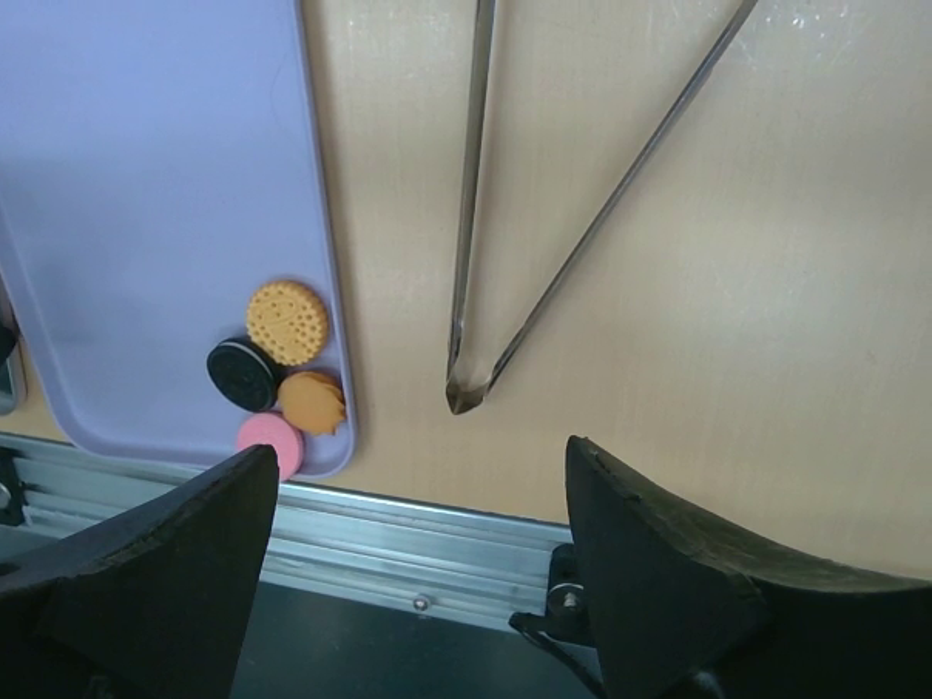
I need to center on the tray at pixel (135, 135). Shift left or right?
left

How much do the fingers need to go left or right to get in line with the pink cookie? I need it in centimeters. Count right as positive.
-10.0

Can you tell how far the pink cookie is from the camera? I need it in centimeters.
36.7

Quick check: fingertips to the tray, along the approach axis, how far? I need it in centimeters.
22.3

